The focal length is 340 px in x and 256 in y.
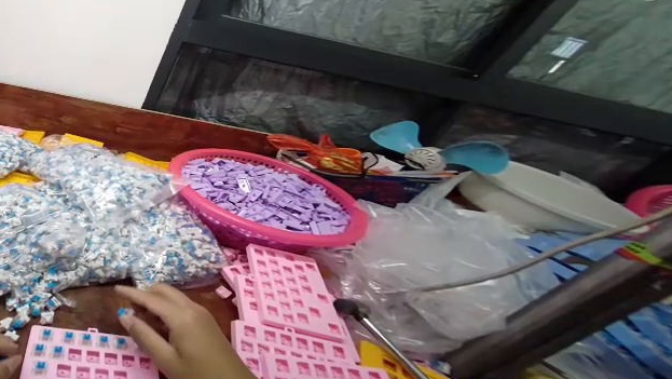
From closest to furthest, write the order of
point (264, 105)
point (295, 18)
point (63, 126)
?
point (63, 126) < point (295, 18) < point (264, 105)

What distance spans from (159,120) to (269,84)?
355mm

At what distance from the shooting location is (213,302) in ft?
1.731

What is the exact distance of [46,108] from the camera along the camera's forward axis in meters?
0.598

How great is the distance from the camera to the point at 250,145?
96.4 centimetres

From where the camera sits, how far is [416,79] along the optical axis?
111.4 centimetres

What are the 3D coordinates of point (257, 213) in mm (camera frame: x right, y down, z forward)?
(-109, 61, 655)

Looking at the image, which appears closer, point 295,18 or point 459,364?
point 459,364

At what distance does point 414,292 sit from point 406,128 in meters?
0.634

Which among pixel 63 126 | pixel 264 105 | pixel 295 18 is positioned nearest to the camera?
pixel 63 126

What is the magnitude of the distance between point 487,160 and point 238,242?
65.0 cm

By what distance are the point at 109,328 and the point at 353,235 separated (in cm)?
43.6

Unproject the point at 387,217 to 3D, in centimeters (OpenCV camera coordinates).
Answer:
(6.4, 5.1, 66.0)

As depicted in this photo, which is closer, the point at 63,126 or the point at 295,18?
the point at 63,126

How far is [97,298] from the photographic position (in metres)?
0.412

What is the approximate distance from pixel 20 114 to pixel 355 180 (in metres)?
0.783

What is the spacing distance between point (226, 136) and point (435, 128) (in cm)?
61.5

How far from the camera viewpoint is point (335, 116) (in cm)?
114.4

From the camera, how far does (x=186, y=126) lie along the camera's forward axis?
804 mm

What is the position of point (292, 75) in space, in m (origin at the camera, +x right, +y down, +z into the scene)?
(-0.069, -0.386, 0.988)

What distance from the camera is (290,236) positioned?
62.7 centimetres

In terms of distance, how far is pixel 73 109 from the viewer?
0.632 m
